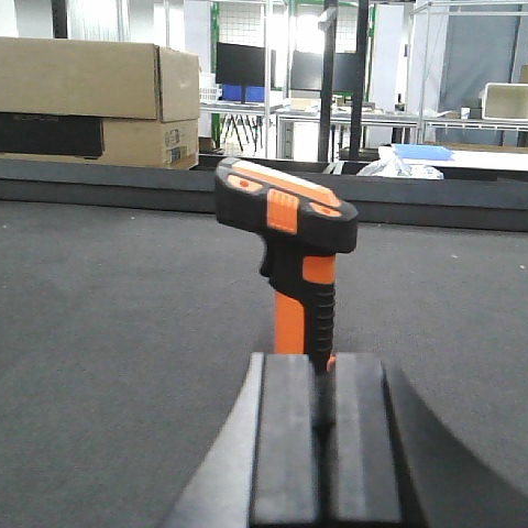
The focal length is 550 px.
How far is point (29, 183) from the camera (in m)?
1.04
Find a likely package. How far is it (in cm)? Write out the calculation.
Pixel: (51, 99)
Edges: (80, 162), (86, 41)
Span in the image = sqrt((86 - 80)^2 + (162 - 41)^2) = 121 px
Physical span: about 21.9 cm
Depth = focal length * physical span / span in the image = 550 * 21.9 / 121 = 99.5 cm
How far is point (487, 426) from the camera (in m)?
0.41
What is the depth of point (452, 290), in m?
0.68
